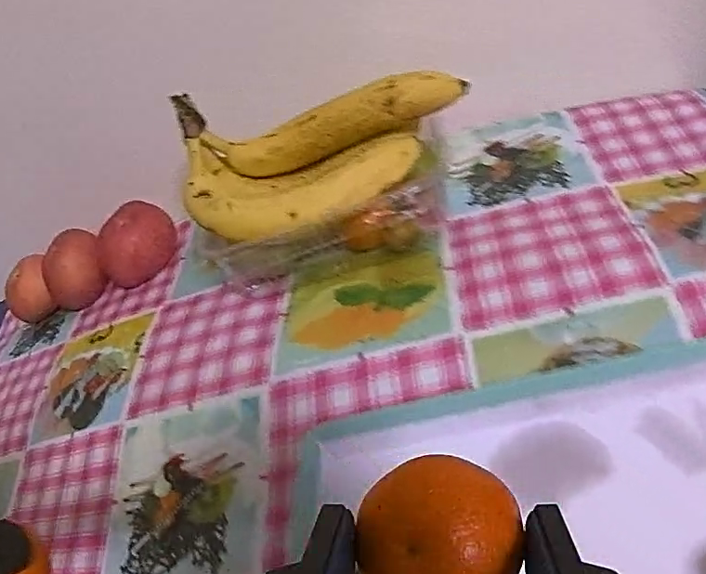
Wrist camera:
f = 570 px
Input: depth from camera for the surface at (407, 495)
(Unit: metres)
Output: I'd estimate 0.109 m.
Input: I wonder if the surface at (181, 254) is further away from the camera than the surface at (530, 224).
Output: Yes.
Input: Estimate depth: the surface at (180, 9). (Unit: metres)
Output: The depth is 0.441 m.
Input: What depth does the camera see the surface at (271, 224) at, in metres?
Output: The camera is 0.378 m from the surface at (271, 224).
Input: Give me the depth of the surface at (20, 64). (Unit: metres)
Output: 0.469 m.
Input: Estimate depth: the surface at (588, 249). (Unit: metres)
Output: That's 0.327 m.
